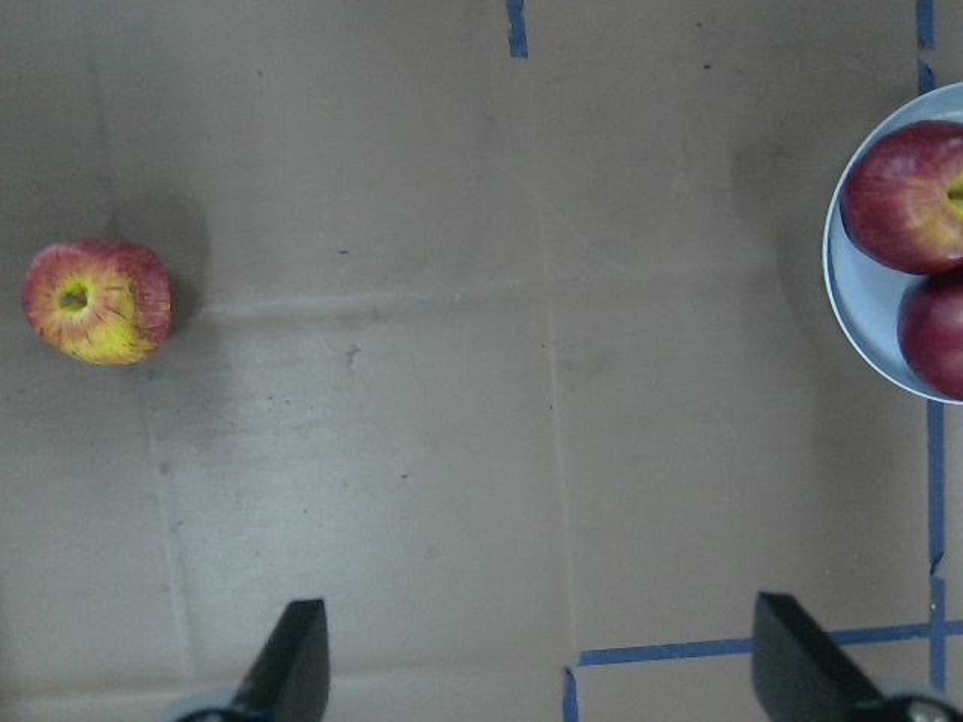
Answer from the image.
What lateral and vertical jog brings the TCP onto the line toward the apple at (95, 292), in centimeters? -> Pointing the fingers straight at the apple at (95, 292) calls for a shift of 21.3 centimetres to the left and 7.5 centimetres up.
The gripper needs to line up with the plate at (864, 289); what side-to-side move does that take, in centimeters? -> With respect to the gripper tips, the lateral displacement of the plate is 21.0 centimetres to the right.
How much distance separates the camera from the apple at (95, 292), in centimeters? -> The estimated depth of the apple at (95, 292) from the camera is 35.7 centimetres.
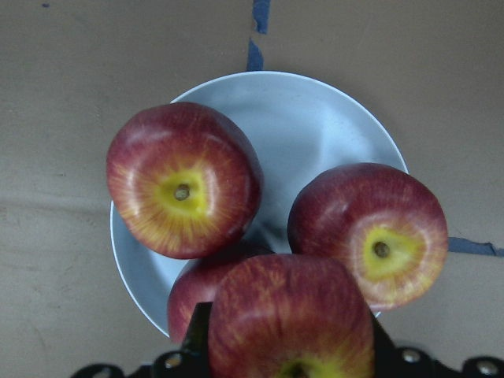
What lateral and vertical jog brings the TCP onto the line toward the plate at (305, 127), in centimeters? -> Pointing the fingers straight at the plate calls for a shift of 1.9 centimetres to the right and 9.0 centimetres up.
The gripper needs to line up with the apple at (184, 172); what side-to-side move does that take, in centimeters? -> With respect to the gripper tips, the lateral displacement of the apple at (184, 172) is 4.3 centimetres to the left.
How much distance separates the camera from the apple at (184, 172), in centimeters? -> The estimated depth of the apple at (184, 172) from the camera is 16.2 centimetres.
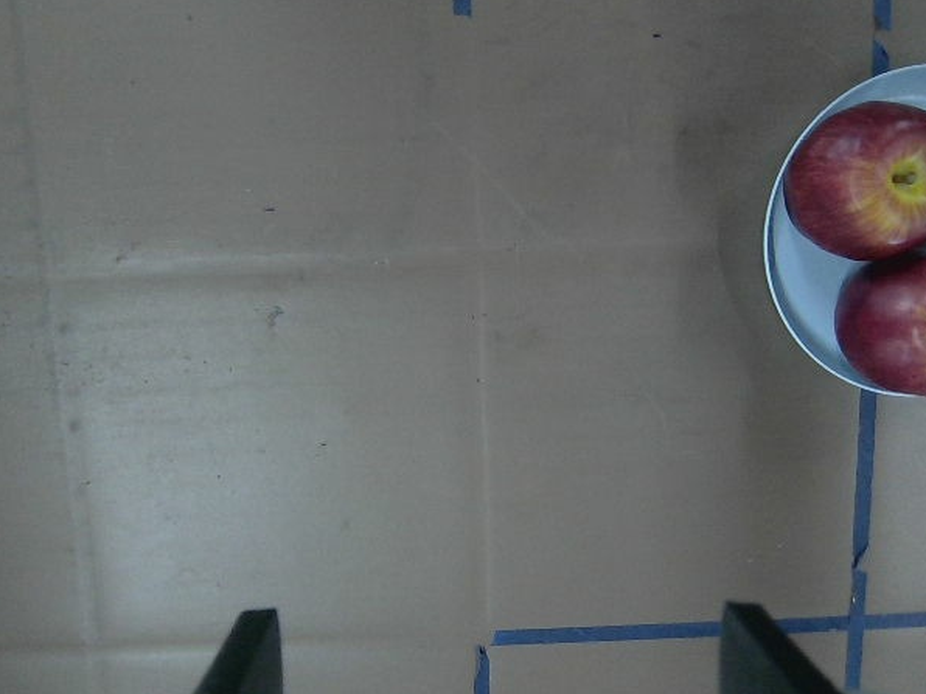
What lateral and vertical jog brings the TCP onto the line toward the plate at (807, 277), in centimeters? -> Pointing the fingers straight at the plate calls for a shift of 19.5 centimetres to the right and 8.4 centimetres up.
The gripper needs to line up with the apple at (863, 170); what side-to-side move does that take, in centimeters? -> With respect to the gripper tips, the lateral displacement of the apple at (863, 170) is 19.0 centimetres to the right.
How much distance separates the camera from the plate, in centimeters? -> The estimated depth of the plate from the camera is 41.1 centimetres.
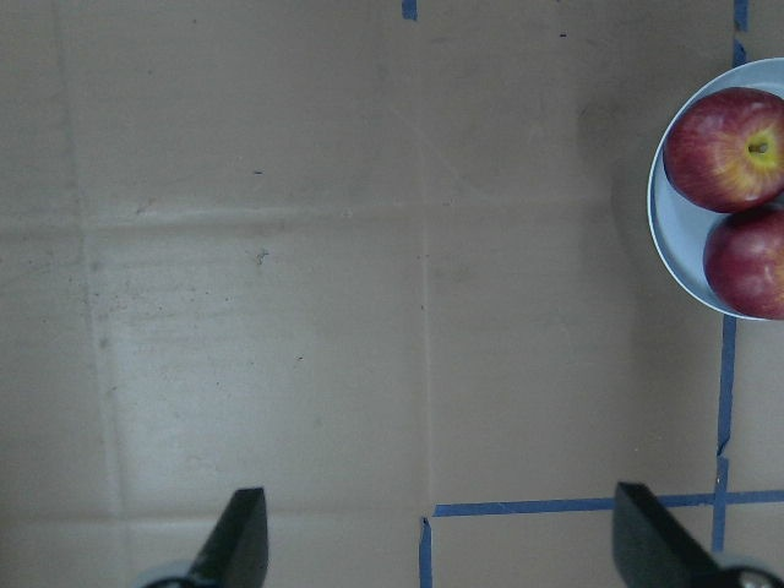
What lateral and vertical jog brings the TCP onto the line toward the apple at (725, 141), in centimeters? -> Pointing the fingers straight at the apple at (725, 141) calls for a shift of 19.0 centimetres to the right and 13.4 centimetres up.
The gripper needs to line up with the plate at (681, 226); what side-to-side move does that take, in centimeters? -> With respect to the gripper tips, the lateral displacement of the plate is 19.5 centimetres to the right.
How much distance separates the camera from the plate, in centimeters? -> The estimated depth of the plate from the camera is 41.0 centimetres.
